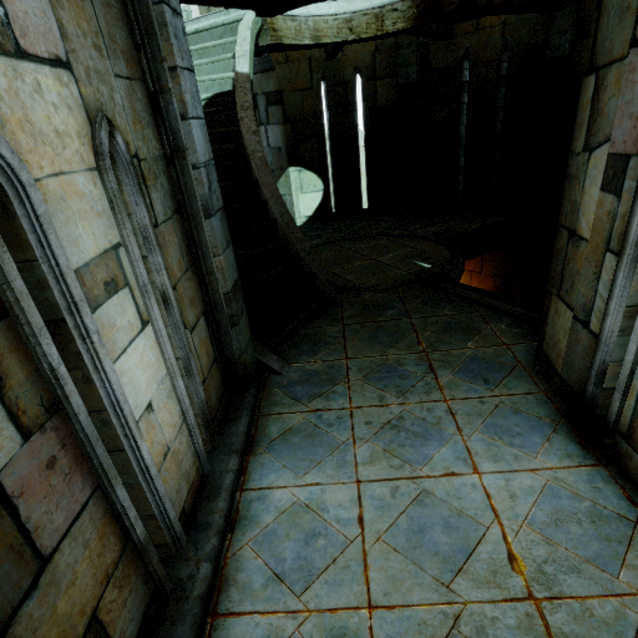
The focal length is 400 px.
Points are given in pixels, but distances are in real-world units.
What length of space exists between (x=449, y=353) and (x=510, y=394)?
931 millimetres

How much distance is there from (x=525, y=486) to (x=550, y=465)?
0.33 meters

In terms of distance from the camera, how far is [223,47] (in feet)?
24.4

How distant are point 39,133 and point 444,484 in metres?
3.24

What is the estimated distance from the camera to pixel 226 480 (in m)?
3.08

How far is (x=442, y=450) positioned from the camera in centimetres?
330

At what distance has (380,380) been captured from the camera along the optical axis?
431 cm

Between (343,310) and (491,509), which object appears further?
(343,310)

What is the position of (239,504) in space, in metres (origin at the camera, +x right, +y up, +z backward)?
(-0.61, -1.45, -3.02)

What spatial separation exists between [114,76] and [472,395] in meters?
3.82

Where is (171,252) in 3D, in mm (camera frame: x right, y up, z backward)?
(-1117, 493, -3067)

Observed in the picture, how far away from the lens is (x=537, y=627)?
206cm

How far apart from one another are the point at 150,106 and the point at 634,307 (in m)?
3.76

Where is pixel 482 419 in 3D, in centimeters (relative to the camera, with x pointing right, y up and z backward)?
(150, -93, -359)

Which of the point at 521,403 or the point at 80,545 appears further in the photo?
the point at 521,403

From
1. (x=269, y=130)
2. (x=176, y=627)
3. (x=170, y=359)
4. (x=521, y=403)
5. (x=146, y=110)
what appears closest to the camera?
(x=176, y=627)

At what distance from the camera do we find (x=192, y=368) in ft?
10.2

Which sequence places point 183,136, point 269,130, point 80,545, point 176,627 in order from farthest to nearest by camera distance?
point 269,130, point 183,136, point 176,627, point 80,545

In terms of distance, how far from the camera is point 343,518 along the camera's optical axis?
280 cm

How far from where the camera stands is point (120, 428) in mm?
2102

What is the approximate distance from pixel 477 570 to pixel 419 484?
72cm

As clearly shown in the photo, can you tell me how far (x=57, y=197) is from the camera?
6.11 ft

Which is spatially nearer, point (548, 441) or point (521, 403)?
point (548, 441)
